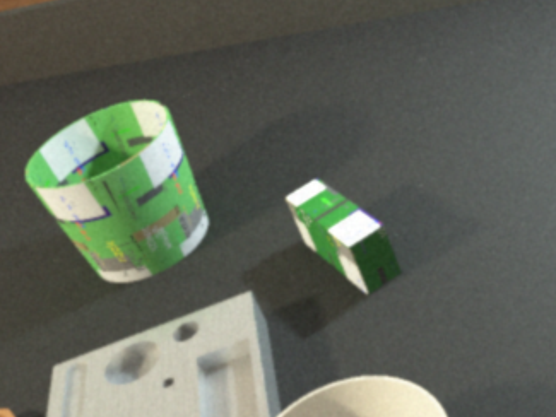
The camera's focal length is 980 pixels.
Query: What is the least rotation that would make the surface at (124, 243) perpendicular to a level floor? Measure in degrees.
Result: 6 deg.
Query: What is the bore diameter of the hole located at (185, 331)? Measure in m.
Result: 0.022 m.
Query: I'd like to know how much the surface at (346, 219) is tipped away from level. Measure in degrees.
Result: 0 deg.
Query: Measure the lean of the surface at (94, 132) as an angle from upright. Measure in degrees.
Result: 5 deg.
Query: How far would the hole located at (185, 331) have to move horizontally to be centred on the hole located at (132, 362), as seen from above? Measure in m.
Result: 0.045 m.
